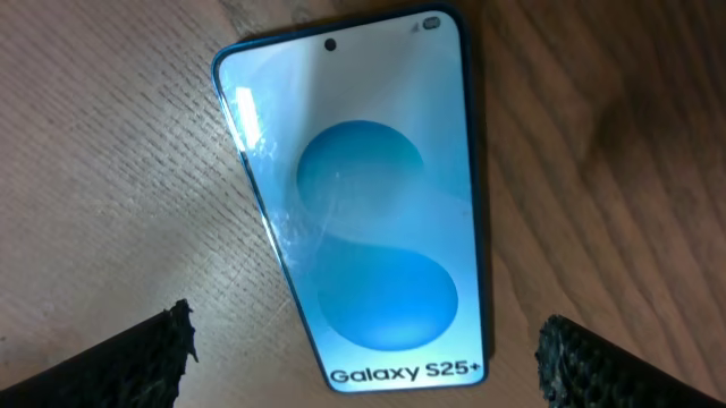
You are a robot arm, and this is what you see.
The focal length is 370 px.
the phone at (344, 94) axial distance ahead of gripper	0.046 meters.
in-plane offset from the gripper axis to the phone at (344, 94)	Left: 0.006 meters and up: 0.053 meters.
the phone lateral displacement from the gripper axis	Left: 0.006 meters.
